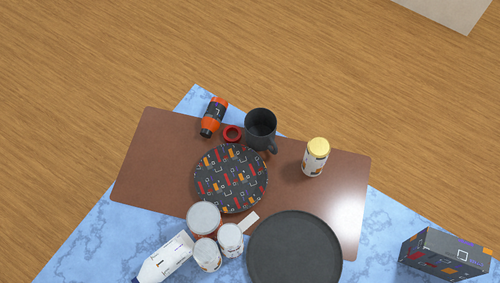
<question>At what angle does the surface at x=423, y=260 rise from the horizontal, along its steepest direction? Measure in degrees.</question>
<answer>90°</answer>
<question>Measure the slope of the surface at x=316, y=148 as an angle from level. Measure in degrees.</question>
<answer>0°</answer>
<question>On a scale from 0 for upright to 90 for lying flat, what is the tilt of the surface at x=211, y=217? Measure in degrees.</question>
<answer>90°</answer>
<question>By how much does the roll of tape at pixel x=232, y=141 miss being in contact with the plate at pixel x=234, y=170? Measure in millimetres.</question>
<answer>9 millimeters</answer>
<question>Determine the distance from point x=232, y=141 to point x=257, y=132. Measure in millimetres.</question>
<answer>73 millimeters</answer>
